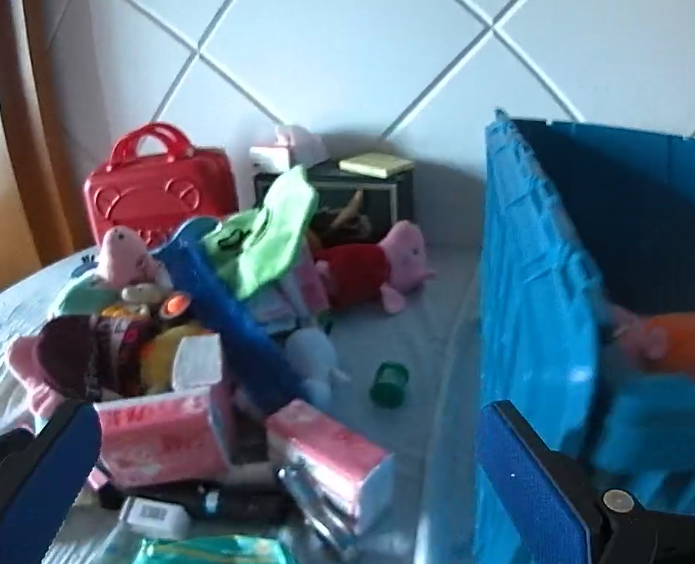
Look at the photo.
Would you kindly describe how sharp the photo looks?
Somewhat blurry and soft.
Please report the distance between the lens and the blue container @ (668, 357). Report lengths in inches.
18.5in
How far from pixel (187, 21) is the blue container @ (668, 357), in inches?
40.4in
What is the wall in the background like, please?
It is a pale wall with tiles laid in a diagonal pattern.
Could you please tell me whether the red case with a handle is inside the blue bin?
No, the red case is outside the bin, near the wall.
